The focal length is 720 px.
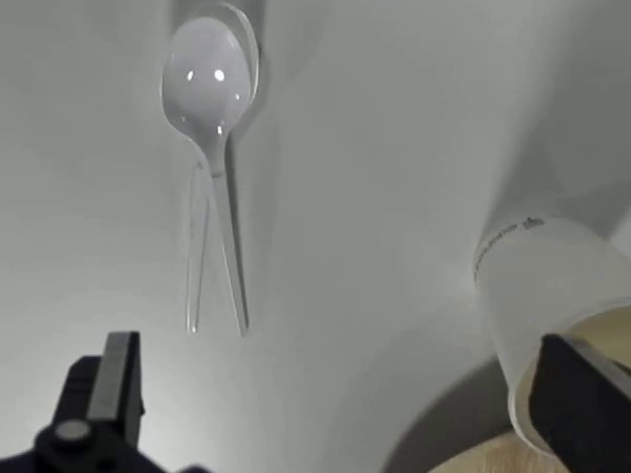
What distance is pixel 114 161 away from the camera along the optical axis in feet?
1.008

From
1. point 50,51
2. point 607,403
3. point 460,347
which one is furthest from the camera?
point 460,347

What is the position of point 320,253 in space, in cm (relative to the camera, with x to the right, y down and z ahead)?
(0.2, 0.8, 34.3)

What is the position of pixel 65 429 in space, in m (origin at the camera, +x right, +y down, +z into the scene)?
(-0.039, 0.030, 0.107)

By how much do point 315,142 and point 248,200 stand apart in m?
0.039

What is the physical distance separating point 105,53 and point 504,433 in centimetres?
28.7

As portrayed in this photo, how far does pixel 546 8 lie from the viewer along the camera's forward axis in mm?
302

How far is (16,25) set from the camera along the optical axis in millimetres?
275

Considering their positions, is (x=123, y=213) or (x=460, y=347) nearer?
(x=123, y=213)

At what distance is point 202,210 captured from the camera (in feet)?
1.063

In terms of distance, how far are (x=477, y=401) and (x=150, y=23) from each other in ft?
0.841

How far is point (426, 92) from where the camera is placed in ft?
1.023

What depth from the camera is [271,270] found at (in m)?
0.344

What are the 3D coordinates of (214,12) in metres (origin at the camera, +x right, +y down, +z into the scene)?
(-0.040, -0.088, 0.283)

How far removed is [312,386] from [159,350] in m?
0.083

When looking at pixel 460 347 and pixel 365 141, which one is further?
pixel 460 347

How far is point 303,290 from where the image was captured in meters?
0.352

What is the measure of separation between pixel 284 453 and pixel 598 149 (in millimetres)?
220

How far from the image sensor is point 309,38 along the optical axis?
0.294 metres

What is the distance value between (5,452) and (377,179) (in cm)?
25.5

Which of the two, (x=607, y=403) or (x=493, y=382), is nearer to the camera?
(x=607, y=403)

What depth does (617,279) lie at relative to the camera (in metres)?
0.276

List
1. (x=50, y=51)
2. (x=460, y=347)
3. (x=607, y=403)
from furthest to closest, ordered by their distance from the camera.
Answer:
(x=460, y=347), (x=50, y=51), (x=607, y=403)
